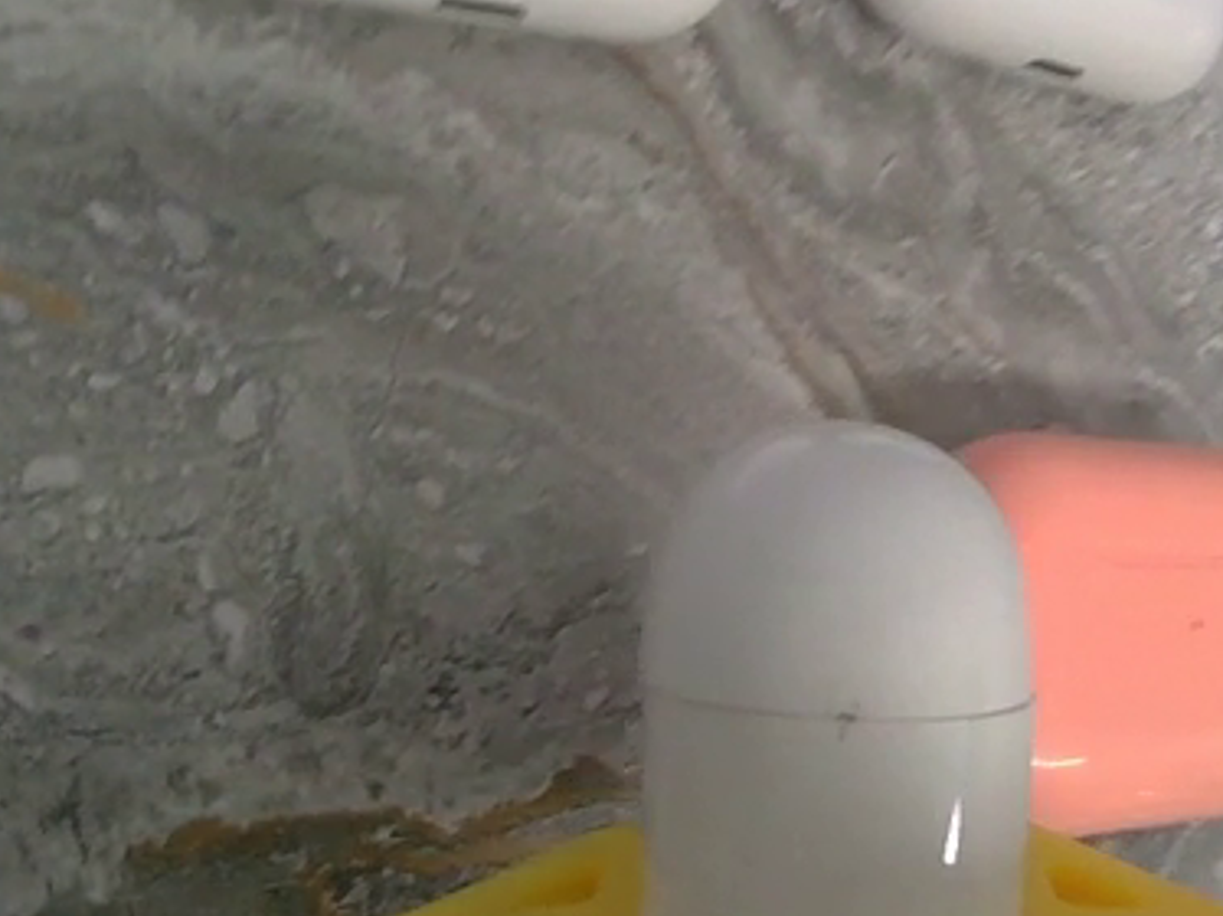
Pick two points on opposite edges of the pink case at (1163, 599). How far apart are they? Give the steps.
Actual size ≈ 4.1 cm
Edge pixels: (1137, 446), (1201, 816)
Apparent size = √((1201 - 1137)² + (816 - 446)²) = 375 px
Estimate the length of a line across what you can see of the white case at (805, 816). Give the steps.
Actual size ≈ 2.1 cm
Edge pixels: (642, 816), (1028, 816)
Apparent size = 1028 - 642 = 386 px
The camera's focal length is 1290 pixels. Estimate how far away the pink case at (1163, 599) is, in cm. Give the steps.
Depth = focal length · actual size / apparent size = 1290 · 4.1 / 375 = 14.1 cm
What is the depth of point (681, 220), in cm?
14.2
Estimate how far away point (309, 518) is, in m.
0.116
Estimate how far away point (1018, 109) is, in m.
0.173
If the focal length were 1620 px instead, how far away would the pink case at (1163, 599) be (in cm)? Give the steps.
Depth = focal length · actual size / apparent size = 1620 · 4.1 / 375 = 17.7 cm
